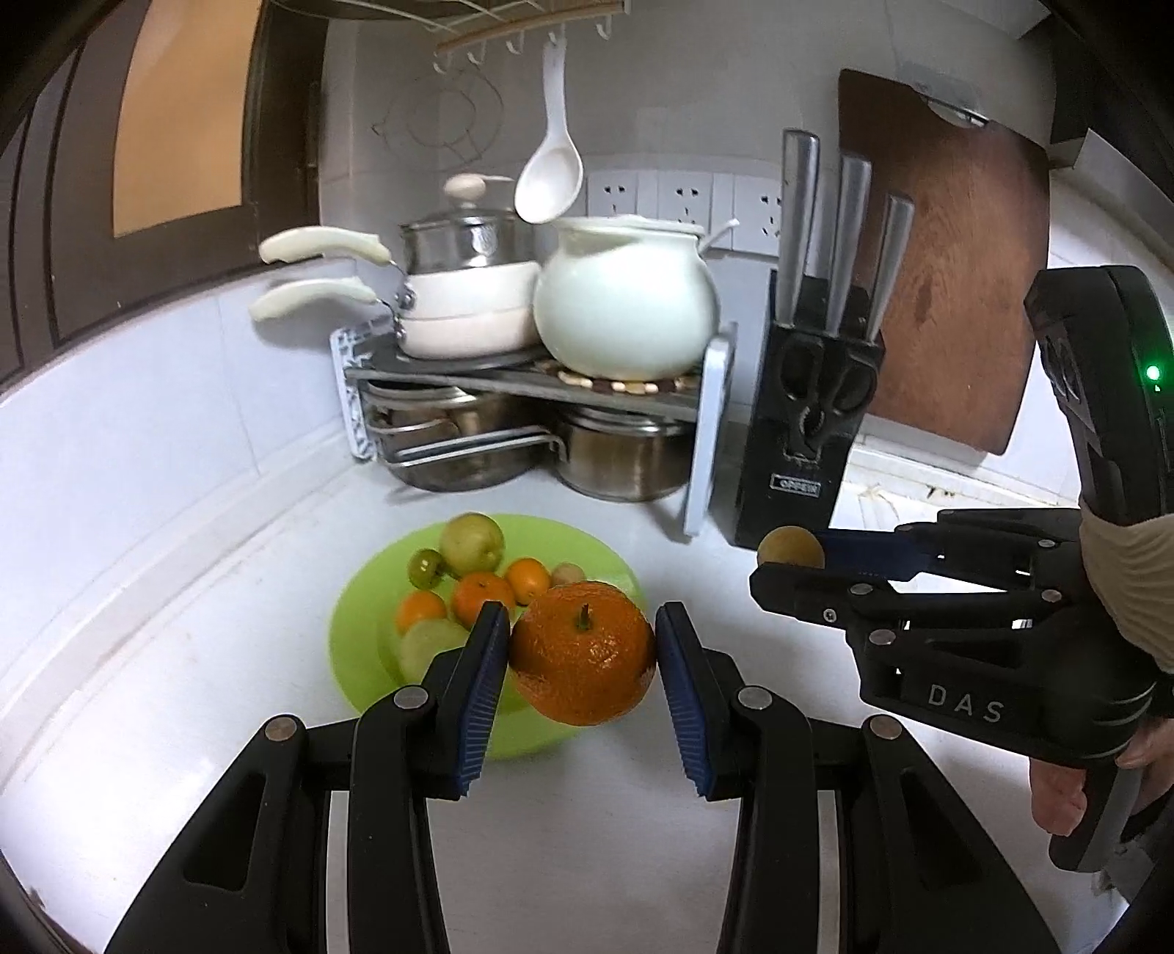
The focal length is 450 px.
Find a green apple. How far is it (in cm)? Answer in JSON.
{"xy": [470, 538], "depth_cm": 32.2}
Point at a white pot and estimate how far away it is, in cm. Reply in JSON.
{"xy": [625, 296], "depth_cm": 30.0}
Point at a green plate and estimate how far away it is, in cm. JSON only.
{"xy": [365, 667], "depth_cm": 25.3}
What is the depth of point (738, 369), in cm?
50.0
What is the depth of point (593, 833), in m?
0.185
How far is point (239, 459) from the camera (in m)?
0.368
